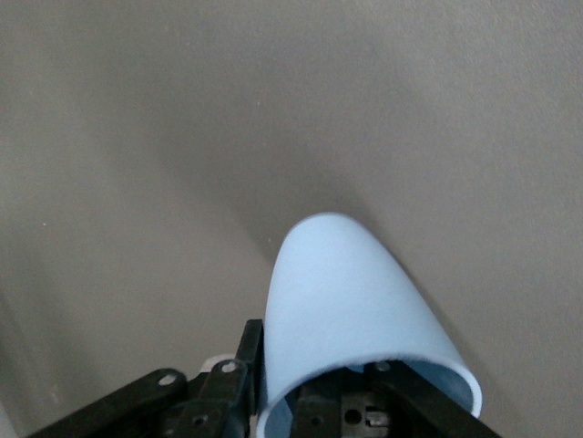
the point at [138, 145] camera depth (m): 0.296
estimated depth of the point at [117, 58] (m): 0.291
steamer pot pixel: No steamer pot visible.
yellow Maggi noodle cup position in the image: No yellow Maggi noodle cup visible.
range to the light-blue cup at [351, 311] (m): 0.124
